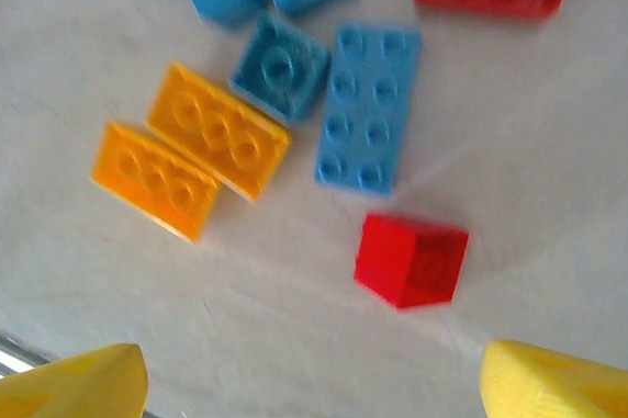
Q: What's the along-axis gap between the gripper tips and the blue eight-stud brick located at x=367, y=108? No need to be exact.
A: 97 mm
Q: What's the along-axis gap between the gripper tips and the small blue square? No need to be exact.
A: 116 mm
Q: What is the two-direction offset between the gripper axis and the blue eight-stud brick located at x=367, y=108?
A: 22 mm to the right / 32 mm up
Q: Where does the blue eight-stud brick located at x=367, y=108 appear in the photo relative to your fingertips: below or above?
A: above
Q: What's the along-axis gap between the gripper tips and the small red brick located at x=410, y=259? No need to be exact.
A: 66 mm
